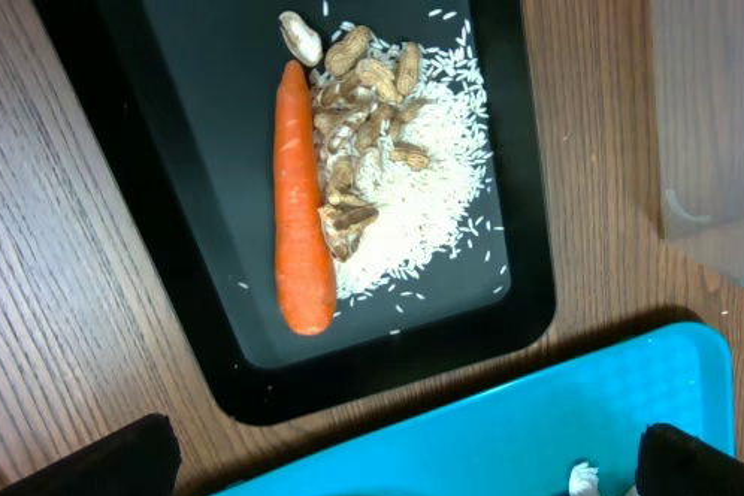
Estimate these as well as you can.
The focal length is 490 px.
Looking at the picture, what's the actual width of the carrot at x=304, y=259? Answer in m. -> Around 0.023 m, I'd say.
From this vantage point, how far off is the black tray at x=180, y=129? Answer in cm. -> I'd say 23.6 cm.
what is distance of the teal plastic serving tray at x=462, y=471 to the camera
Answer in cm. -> Estimated at 34.5 cm.
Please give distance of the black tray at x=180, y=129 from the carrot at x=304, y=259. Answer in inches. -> It's about 3.4 in.
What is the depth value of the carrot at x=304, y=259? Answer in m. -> Approximately 0.243 m.
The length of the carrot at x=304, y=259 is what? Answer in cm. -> It measures roughly 12.4 cm.
